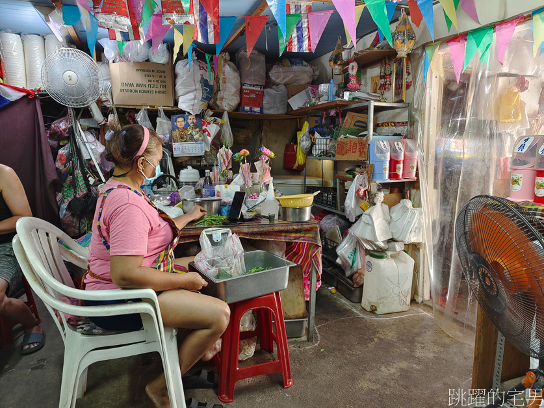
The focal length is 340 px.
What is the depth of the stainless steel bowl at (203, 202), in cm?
236.9
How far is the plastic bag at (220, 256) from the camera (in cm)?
188.8
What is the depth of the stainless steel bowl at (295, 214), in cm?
233.0
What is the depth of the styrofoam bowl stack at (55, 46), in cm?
364.1
